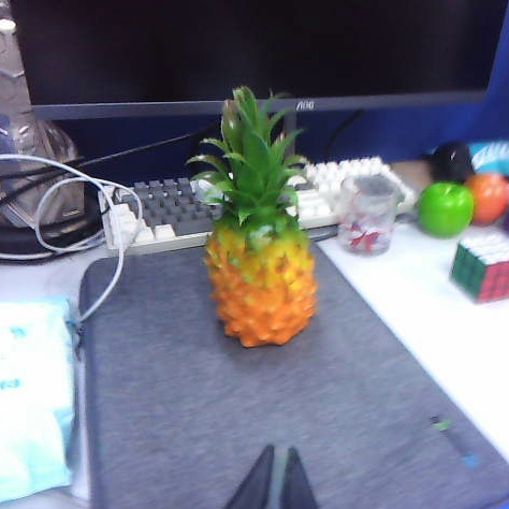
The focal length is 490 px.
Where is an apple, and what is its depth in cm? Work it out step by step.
Location: (446, 203)
Edge pixels: (419, 209), (473, 209)
Span in pixels = 473 - 419 = 54 px
Actual span ~ 7.4 cm
Depth = focal length * actual span / span in pixels = 490 * 7.4 / 54 = 67.1 cm
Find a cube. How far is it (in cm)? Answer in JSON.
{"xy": [489, 263], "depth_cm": 54.6}
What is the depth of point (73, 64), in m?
0.499
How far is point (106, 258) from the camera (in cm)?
55.2
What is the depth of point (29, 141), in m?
0.550
